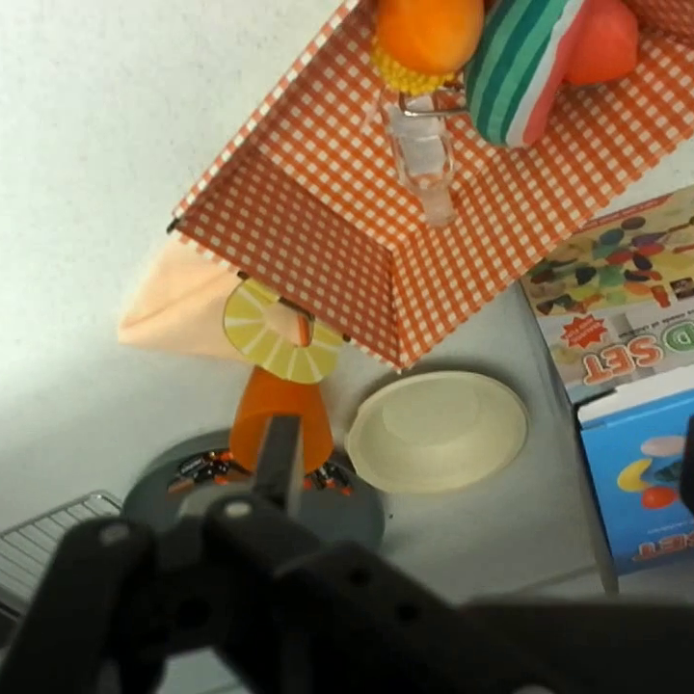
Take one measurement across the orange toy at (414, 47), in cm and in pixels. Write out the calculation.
Actual span ≈ 5.7 cm
Edges: (374, 47), (476, 47)
Apparent span = 476 − 374 = 102 px
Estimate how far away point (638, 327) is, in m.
0.428
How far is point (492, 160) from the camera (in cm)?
47.4
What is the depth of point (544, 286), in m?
0.488
